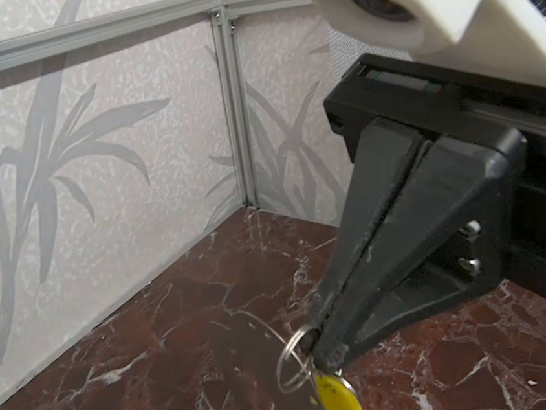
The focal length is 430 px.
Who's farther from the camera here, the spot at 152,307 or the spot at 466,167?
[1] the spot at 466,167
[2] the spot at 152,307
[2] the spot at 152,307
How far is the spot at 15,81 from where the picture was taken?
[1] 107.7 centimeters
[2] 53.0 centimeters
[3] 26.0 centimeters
[2] 53.0 centimeters
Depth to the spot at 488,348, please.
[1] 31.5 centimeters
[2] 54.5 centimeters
[2] 54.5 centimeters
